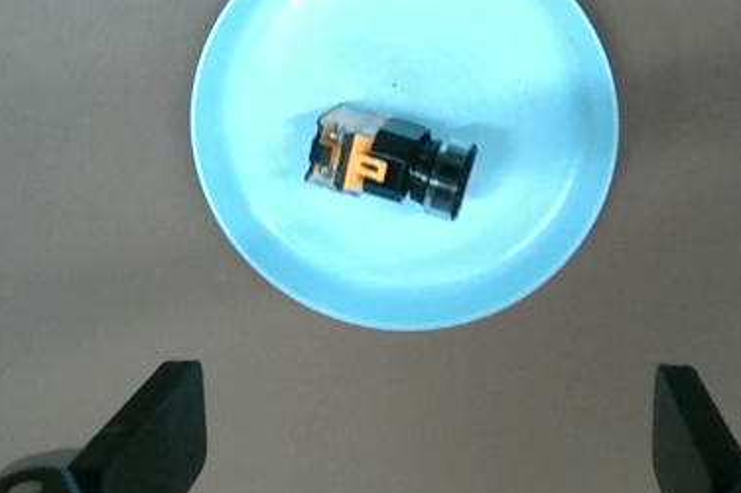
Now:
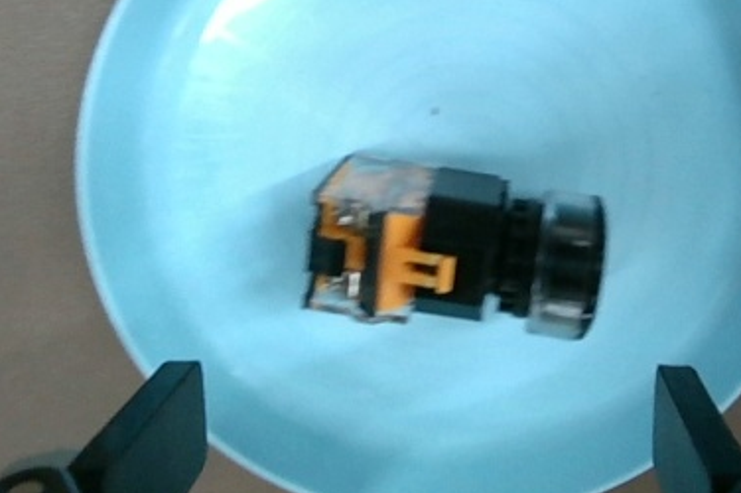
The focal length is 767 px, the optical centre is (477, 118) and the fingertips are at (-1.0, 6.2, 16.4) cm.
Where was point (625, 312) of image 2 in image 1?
[494, 214]
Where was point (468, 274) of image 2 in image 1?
[392, 173]
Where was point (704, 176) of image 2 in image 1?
[548, 143]
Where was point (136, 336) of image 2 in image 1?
[209, 191]
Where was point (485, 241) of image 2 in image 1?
[404, 157]
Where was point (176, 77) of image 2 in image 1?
[251, 46]
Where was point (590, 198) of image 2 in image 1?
[470, 143]
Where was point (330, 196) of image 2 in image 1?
[326, 121]
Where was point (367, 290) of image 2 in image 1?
[339, 175]
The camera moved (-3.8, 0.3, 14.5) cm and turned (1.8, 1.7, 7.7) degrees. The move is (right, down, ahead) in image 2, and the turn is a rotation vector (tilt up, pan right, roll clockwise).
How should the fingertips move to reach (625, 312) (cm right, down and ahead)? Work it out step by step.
In image 1: (494, 214)
Lens distortion: small
Without the rotation = (494, 214) rotated by (-1.8, -1.7, -7.7) degrees = (486, 237)
Parallax in x = 486 - 625 = -139 px
Pixels from centre = 486 - 477 = 9 px
Depth = (focal length * move right - pixels from centre * move ahead) / parallax = (767 * (-3.8) - 9 * 14.5) / (-139) = (-2914.6 - 130.5) / (-139) = -3045.1 / (-139) = 21.9 cm
Right of the camera = (x - centre x) * depth / focal length = (625 - 477) * 21.9 / 767 = 4.2 cm
Down from the camera = (y - centre y) * depth / focal length = (312 - 118) * 21.9 / 767 = 5.5 cm
From the fingertips = (right, down, depth) - fingertips = (4.2, 5.5, 21.9) - (-1.0, 6.2, 16.4) = (5.2, -0.7, 5.5) cm
Would closing now pinch that exact spot? no
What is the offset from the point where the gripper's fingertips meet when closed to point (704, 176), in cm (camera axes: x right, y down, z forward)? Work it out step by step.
In image 1: (548, 143)
Lens distortion: small
Without the rotation = (548, 143) rotated by (-1.8, -1.7, -7.7) degrees = (530, 159)
Parallax in x = 530 - 704 = -174 px
Pixels from centre = 530 - 477 = 53 px
Depth = (focal length * move right - pixels from centre * move ahead) / parallax = (767 * (-3.8) - 53 * 14.5) / (-174) = (-2914.6 - 768.5) / (-174) = -3683.1 / (-174) = 21.2 cm
Right of the camera = (x - centre x) * depth / focal length = (704 - 477) * 21.2 / 767 = 6.3 cm
Down from the camera = (y - centre y) * depth / focal length = (176 - 118) * 21.2 / 767 = 1.6 cm
From the fingertips = (right, down, depth) - fingertips = (6.3, 1.6, 21.2) - (-1.0, 6.2, 16.4) = (7.3, -4.6, 4.8) cm
Would closing now pinch that exact spot? no
